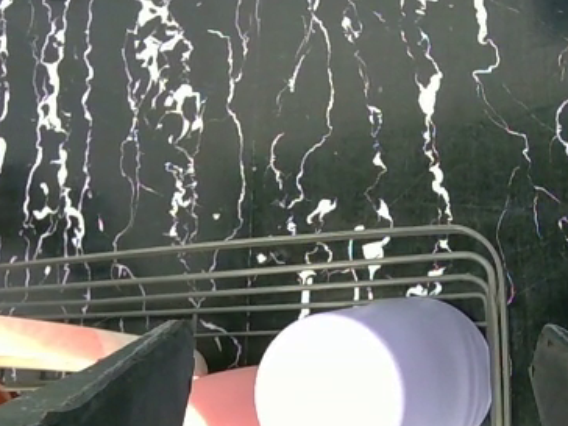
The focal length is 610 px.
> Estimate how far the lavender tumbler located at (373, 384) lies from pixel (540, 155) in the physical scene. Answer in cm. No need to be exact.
21cm
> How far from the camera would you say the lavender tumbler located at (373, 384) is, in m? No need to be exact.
0.21m
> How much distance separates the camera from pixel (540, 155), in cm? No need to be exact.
35cm
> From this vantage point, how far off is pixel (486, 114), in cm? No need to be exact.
37cm
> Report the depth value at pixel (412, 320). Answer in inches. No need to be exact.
10in
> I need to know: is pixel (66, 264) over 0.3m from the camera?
yes
